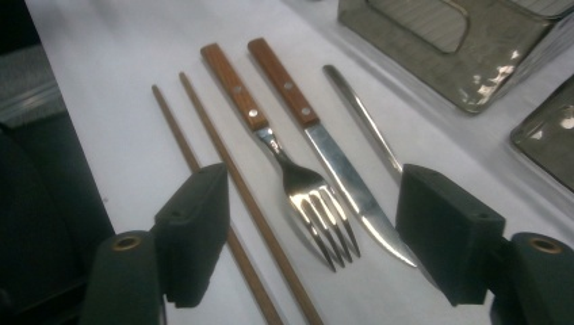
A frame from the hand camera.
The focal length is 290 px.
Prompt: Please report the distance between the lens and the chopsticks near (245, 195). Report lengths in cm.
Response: 18.3 cm.

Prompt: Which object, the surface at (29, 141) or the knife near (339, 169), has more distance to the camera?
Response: The surface at (29, 141).

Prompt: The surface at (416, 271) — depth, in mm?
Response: 159 mm.

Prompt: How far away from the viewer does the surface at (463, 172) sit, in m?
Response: 0.187 m.

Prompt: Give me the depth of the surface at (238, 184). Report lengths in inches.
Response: 7.4 in.

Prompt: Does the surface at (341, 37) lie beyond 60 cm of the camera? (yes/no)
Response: No.

